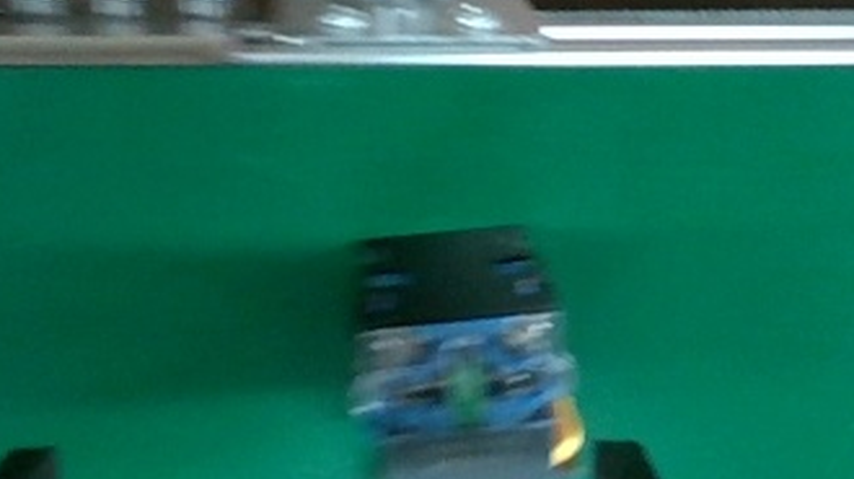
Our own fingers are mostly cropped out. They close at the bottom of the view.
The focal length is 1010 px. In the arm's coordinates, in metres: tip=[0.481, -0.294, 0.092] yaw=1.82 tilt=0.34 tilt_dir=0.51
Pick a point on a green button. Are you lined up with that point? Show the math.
Green button: at (451, 371)
Going straight down, the gripper lands at: (323, 335)
Error right in the picture ≈ 0.022 m
Error up in the picture ≈ 0.006 m (measured parallel to the ground, though from here the point appears below the landing spot)
Picture right, in the arm's axes = (cos(yaw), sin(yaw)) = (cos(1.82), sin(1.82)) = (-0.247, 0.969)
Picture up, in the arm's axes = (-sin(yaw), cos(yaw)) = (-0.969, -0.247)
Move = error right × picture right + error up × picture up = 0.022 × (-0.247, 0.969) + 0.006 × (-0.969, -0.247) = (-0.011, 0.020) m
Target = tip + move = (0.481, -0.294) + (-0.011, 0.020) = (0.470, -0.274) m
Distance to move = √((-0.011)² + 0.020²) = 0.023 m
Lined up (within 0.02 m)? 0.023 ≥ 0.02, so no
